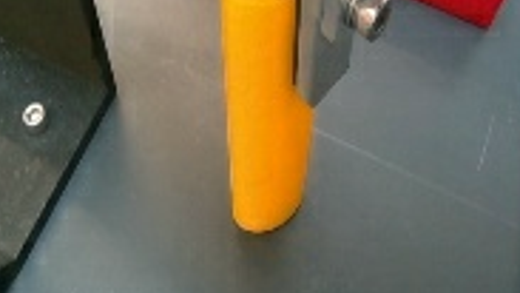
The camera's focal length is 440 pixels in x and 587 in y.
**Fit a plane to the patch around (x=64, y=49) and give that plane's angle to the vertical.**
0°

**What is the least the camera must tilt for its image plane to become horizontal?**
31°

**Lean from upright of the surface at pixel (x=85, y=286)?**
90°

